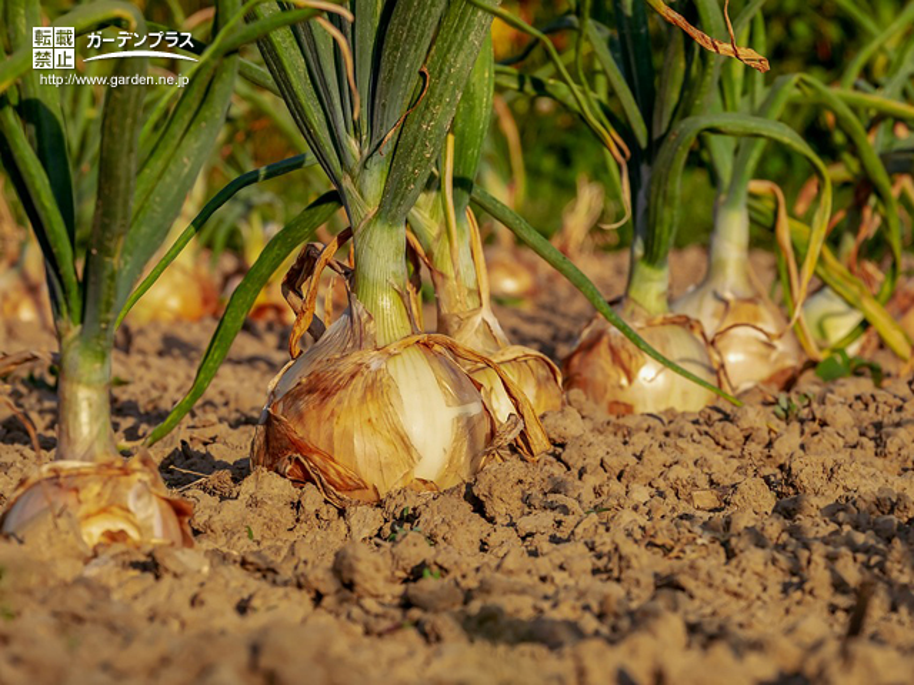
The onion at x=384, y=414 is approximately 0.106 m in width.
From the viewpoint of this photo, the small onion bulb at x=639, y=371 is 0.813 m away.
Tip to tip, the small onion bulb at x=639, y=371 measures about 0.074 m.
